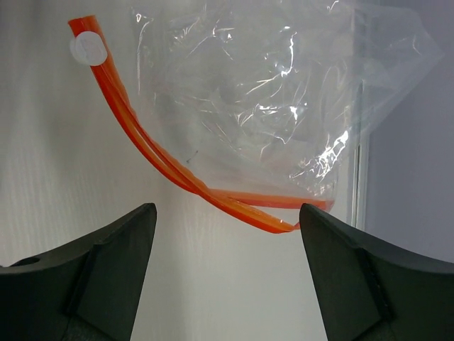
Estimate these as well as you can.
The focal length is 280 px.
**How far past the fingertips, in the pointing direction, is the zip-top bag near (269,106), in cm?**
Something like 13.1 cm.

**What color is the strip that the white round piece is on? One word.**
Orange

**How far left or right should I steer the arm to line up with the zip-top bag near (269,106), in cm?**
It comes to 3.9 cm right.

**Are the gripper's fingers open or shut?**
Open

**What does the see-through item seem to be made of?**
Clear plastic

